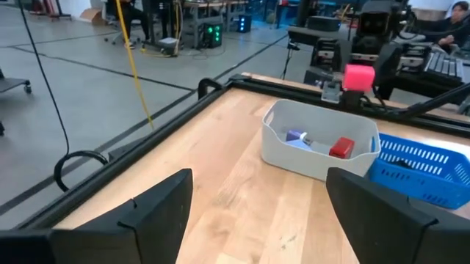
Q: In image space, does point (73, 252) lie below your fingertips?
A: Yes.
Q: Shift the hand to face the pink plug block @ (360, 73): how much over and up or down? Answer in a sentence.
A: The sideways and vertical offset from the gripper's axis to the pink plug block @ (360, 73) is 17.5 cm to the right and 2.0 cm up.
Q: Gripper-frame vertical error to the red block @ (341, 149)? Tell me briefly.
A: Move the gripper 11.5 cm down.
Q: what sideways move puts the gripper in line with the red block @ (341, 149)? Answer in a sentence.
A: Seen from the wrist camera, the red block @ (341, 149) is offset from the fingertips by 17.7 cm to the right.
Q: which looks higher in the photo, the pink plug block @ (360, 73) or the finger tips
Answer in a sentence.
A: The pink plug block @ (360, 73) is higher in the photo.
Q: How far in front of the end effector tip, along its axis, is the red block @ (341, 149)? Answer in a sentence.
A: The forward offset of the red block @ (341, 149) from the gripper's fingertips along the approach axis is 29.6 cm.
